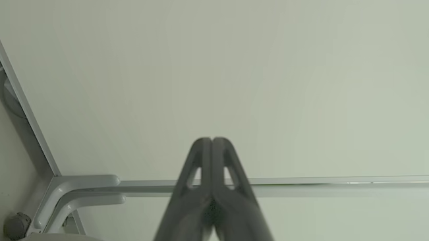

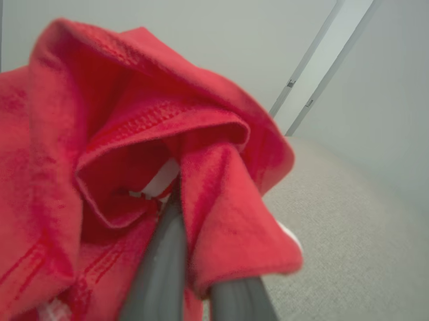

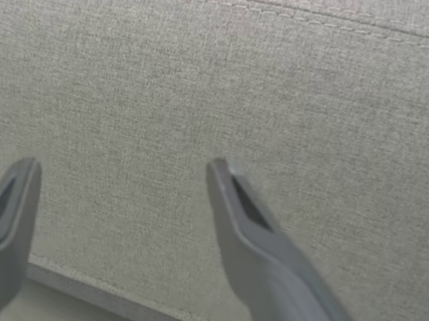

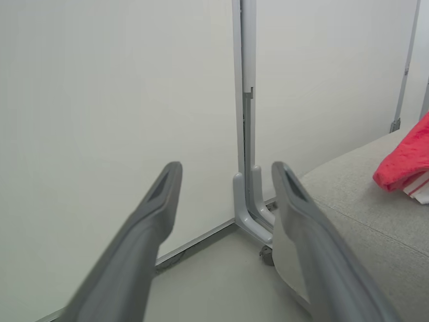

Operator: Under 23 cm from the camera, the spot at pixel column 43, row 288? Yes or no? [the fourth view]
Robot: No
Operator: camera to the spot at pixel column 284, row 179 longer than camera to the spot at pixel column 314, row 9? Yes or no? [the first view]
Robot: Yes
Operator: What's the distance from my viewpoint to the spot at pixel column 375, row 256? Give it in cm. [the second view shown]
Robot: From the lens, the spot at pixel column 375, row 256 is about 29.9 cm away.
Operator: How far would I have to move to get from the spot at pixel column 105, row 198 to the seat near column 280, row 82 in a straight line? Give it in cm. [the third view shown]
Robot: The Euclidean distance from the spot at pixel column 105, row 198 to the seat near column 280, row 82 measures 12.2 cm.
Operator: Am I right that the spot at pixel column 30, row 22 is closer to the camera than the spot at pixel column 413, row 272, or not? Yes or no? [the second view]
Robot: No
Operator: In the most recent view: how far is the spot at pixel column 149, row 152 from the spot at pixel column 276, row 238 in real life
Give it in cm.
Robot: The straight-line distance between the spot at pixel column 276, row 238 and the spot at pixel column 149, row 152 is 35.5 cm.
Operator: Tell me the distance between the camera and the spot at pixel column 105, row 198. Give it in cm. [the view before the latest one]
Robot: The distance between the lens and the spot at pixel column 105, row 198 is 25.8 cm.
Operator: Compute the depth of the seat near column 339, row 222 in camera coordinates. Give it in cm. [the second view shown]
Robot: The depth at the seat near column 339, row 222 is 33.0 cm.
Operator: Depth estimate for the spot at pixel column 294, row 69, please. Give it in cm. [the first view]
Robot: The spot at pixel column 294, row 69 is at a depth of 69.2 cm.
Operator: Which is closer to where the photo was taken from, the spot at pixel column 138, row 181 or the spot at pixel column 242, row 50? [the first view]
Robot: Between the spot at pixel column 242, row 50 and the spot at pixel column 138, row 181, the nearer to the camera turns out to be the spot at pixel column 242, row 50.
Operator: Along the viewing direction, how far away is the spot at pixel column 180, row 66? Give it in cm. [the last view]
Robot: Relative to the camera, the spot at pixel column 180, row 66 sits at a depth of 55.2 cm.
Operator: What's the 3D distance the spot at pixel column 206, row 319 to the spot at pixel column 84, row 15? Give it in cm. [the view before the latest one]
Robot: The segment joining the spot at pixel column 206, row 319 and the spot at pixel column 84, row 15 has a length of 21.3 cm.
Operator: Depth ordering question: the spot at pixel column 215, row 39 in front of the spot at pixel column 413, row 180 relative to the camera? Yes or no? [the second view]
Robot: Yes
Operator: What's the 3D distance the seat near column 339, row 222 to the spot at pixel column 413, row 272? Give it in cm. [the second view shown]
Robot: A string stretched from the seat near column 339, row 222 to the spot at pixel column 413, row 272 would measure 11.7 cm.
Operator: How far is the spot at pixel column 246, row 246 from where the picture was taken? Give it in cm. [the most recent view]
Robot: The spot at pixel column 246, row 246 appears at a camera distance of 78.9 cm.
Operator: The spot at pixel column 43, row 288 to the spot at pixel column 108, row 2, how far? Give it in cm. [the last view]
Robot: The direct distance between the spot at pixel column 43, row 288 and the spot at pixel column 108, row 2 works out to 60.7 cm.
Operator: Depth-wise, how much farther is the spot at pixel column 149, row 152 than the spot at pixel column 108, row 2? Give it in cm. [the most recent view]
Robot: Subtracting the depth of the spot at pixel column 108, row 2 from that of the spot at pixel column 149, row 152 gives 13.4 cm.
